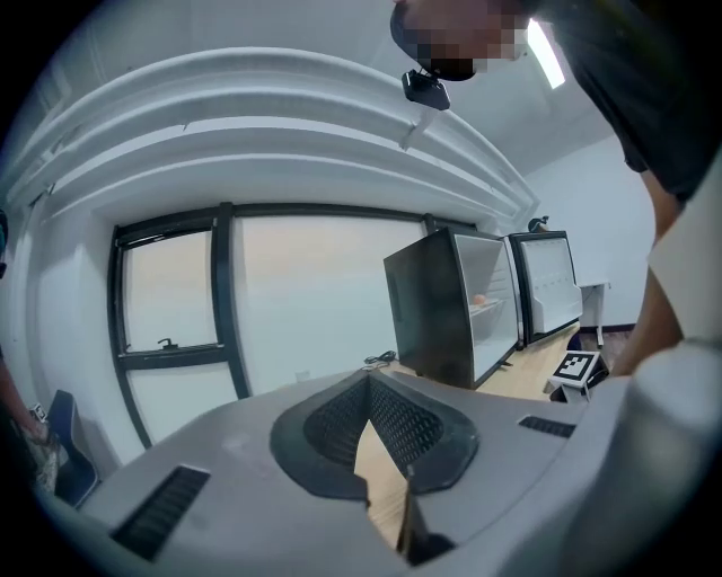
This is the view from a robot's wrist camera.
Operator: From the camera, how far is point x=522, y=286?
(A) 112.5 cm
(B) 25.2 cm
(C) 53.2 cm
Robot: C
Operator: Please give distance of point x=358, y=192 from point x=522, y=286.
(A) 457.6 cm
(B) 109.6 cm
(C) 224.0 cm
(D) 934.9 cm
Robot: B
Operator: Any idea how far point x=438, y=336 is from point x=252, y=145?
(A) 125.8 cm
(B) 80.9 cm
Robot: A
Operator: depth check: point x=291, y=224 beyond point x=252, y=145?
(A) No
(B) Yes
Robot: B
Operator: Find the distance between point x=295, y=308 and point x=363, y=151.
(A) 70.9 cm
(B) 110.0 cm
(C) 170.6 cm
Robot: B
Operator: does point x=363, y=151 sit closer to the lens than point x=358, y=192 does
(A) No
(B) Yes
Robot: B
